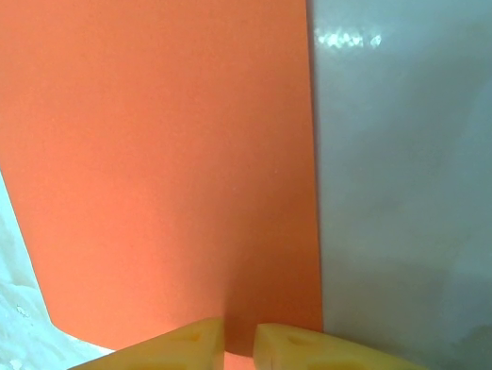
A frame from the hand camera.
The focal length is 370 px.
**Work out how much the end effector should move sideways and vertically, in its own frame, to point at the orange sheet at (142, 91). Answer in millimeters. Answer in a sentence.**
The sideways and vertical offset from the gripper's axis to the orange sheet at (142, 91) is 22 millimeters left and 59 millimeters up.

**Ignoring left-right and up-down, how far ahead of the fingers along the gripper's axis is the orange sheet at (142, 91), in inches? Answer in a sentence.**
Depth-wise, along the approach, the orange sheet at (142, 91) lies in front of the fingers by 0.3 inches.

